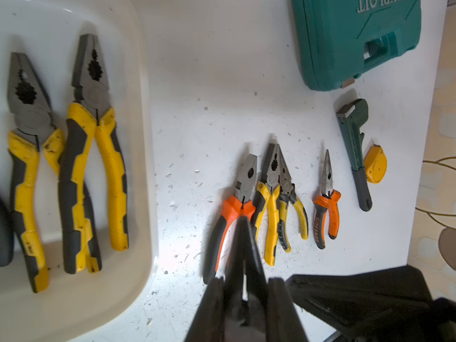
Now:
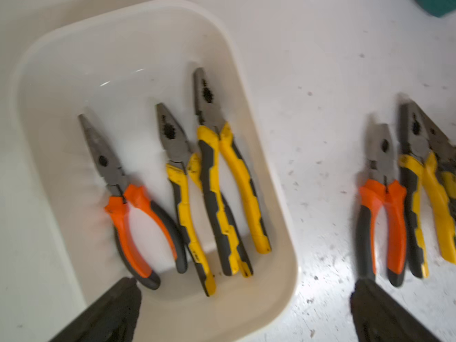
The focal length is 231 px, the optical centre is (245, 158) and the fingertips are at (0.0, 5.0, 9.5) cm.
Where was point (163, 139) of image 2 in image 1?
[13, 99]
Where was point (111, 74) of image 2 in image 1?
out of view
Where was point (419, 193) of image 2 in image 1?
[262, 213]
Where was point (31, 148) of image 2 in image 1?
out of view
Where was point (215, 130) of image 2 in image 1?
[95, 113]
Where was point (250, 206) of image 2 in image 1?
[116, 202]
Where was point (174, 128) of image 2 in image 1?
[36, 92]
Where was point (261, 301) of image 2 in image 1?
[105, 298]
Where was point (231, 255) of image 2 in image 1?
[80, 252]
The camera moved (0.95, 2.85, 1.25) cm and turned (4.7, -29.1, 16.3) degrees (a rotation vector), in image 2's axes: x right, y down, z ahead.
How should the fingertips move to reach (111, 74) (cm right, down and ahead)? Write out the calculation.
Match in image 1: out of view, so can't triangulate
Estimated depth ~ 21.9 cm
Right of the camera ~ -12.8 cm
Down from the camera ~ -7.5 cm
From the fingertips = (right, down, depth) - fingertips = (-12.8, -7.5, 21.9) - (0.0, 5.0, 9.5) = (-12.8, -12.5, 12.4) cm
Would the fingertips close on that exact spot? no
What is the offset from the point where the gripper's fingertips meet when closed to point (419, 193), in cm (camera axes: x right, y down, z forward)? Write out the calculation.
Match in image 1: (262, 213)
Lens distortion: small, but non-square pixels can throw off triangulation
Estimated depth ~ 23.9 cm
Right of the camera ~ 18.0 cm
Down from the camera ~ 3.4 cm
From the fingertips = (right, down, depth) - fingertips = (18.0, 3.4, 23.9) - (0.0, 5.0, 9.5) = (18.0, -1.6, 14.4) cm
Would the fingertips close on that exact spot? no
